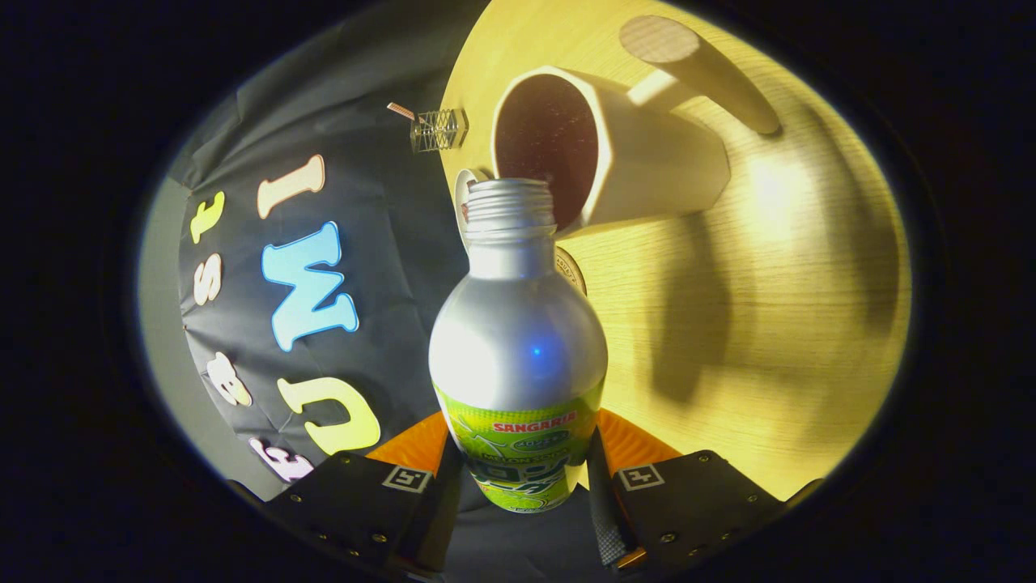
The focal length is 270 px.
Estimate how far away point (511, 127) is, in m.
0.11
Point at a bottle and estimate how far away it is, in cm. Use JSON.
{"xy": [515, 346], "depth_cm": 7.2}
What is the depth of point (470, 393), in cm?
7.4
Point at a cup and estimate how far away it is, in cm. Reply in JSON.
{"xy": [631, 164], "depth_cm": 6.4}
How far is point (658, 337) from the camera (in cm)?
20.0
